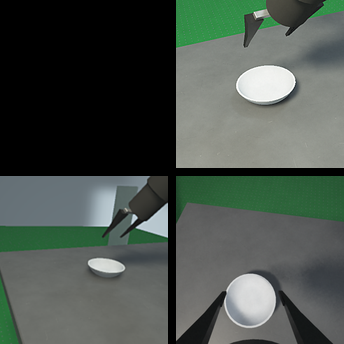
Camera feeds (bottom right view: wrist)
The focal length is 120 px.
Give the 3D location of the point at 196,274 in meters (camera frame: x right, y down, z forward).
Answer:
(-0.143, 0.033, 0.263)

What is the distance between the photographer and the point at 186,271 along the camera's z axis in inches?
10.49

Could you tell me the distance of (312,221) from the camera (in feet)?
1.01

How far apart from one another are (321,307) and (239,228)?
0.829 feet

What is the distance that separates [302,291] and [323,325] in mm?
68

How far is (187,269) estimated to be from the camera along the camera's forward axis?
0.27 meters

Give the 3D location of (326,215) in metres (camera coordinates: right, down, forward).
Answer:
(0.694, -0.471, 1.289)

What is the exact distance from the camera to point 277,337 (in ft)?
0.71

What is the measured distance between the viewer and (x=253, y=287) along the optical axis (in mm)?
246

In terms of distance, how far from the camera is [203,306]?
0.24 m

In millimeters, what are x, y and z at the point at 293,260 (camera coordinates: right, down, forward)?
(74, 2, 270)

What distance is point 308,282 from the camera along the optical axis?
252 millimetres

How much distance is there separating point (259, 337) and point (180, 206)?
1689 mm

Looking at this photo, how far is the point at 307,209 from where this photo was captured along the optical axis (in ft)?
4.34

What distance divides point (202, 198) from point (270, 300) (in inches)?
63.91

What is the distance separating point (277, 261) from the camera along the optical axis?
270 mm
